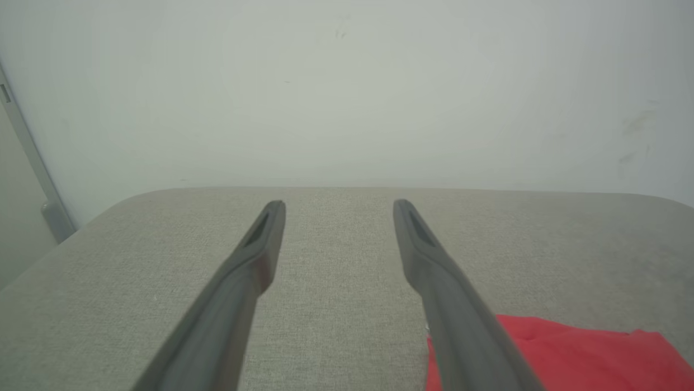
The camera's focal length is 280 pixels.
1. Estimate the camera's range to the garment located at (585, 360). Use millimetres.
194 millimetres
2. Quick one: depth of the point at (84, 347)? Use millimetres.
225 millimetres
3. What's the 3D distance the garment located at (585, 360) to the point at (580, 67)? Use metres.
0.642 metres
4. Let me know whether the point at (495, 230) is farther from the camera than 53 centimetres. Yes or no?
No
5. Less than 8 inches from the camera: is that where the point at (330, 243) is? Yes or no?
No
